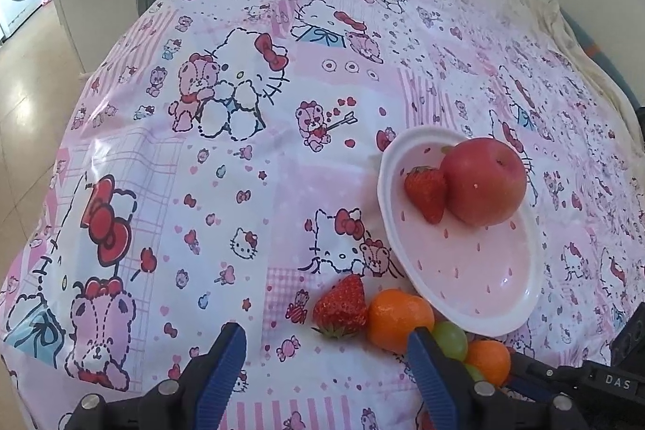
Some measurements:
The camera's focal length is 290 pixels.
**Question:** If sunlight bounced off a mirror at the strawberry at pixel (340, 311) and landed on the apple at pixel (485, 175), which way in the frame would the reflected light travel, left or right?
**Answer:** Right

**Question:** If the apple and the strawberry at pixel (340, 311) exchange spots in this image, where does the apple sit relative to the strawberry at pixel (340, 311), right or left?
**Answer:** Left

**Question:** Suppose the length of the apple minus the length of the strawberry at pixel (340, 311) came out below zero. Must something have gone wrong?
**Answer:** Yes

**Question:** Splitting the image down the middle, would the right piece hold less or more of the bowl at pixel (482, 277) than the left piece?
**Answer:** More

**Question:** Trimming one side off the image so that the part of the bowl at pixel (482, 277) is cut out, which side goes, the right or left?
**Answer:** Right

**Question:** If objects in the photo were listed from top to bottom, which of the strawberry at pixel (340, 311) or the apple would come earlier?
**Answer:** The apple

